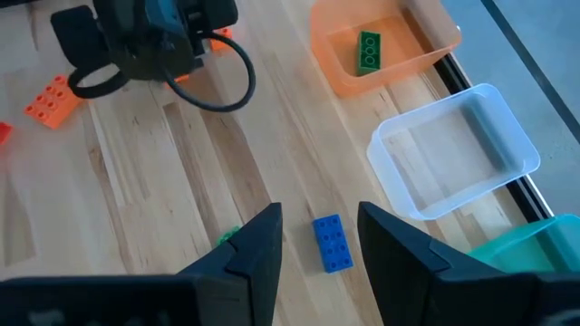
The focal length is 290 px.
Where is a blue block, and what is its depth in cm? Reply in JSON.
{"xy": [333, 244], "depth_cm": 35.2}
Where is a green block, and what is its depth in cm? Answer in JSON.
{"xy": [368, 52], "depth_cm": 44.0}
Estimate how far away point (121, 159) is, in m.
0.367
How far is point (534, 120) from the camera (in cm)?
148.6
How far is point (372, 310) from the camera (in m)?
0.355
